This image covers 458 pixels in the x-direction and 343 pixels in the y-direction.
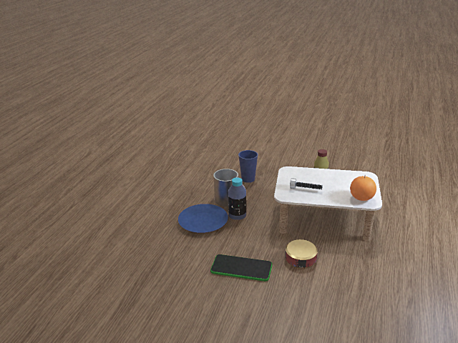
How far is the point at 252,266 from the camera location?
4.203 ft

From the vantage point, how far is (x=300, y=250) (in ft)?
4.25

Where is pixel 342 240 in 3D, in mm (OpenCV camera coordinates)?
(323, 197, 1385)

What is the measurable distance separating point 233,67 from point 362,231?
162.7 centimetres

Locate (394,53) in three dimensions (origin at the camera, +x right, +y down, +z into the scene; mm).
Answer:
(1013, -720, 2976)

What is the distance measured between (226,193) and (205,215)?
97 mm

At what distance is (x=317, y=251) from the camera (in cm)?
129.6

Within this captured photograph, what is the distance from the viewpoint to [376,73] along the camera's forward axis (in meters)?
2.65

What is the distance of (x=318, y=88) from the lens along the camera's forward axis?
2.48 meters

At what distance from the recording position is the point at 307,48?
10.258 ft

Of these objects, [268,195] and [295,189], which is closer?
[295,189]

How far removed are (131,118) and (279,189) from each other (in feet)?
3.30

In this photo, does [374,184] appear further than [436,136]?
No

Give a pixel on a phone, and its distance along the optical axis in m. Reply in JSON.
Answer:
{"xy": [242, 267], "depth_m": 1.280}

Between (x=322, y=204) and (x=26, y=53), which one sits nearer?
(x=322, y=204)

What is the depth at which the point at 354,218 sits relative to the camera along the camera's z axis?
1.48 m

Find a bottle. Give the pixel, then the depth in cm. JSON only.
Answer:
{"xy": [237, 200], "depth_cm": 144.8}

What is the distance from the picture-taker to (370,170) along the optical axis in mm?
1731

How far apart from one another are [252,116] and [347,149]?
49.2 cm
